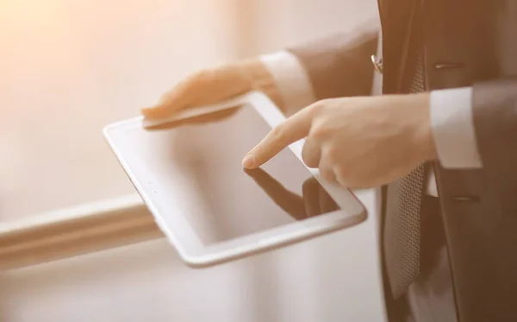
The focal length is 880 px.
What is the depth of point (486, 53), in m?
0.739
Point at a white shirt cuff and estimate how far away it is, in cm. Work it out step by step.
Position in the image: (454, 128)
Edges: (448, 90), (461, 167)
Apparent size = sqrt((461 - 448)**2 + (167 - 90)**2) = 78 px
Physical size ~ 6.6 cm
Distance from the camera = focal length * physical size / apparent size = 880 * 6.6 / 78 = 74.5 cm
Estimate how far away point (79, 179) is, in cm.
109.8
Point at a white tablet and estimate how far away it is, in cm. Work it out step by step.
Position in the image: (221, 183)
Edges: (104, 134), (363, 219)
Apparent size = sqrt((363 - 104)**2 + (219 - 134)**2) = 273 px
Physical size ~ 27.8 cm
Distance from the camera = focal length * physical size / apparent size = 880 * 27.8 / 273 = 89.6 cm
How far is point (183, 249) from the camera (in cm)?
83.3
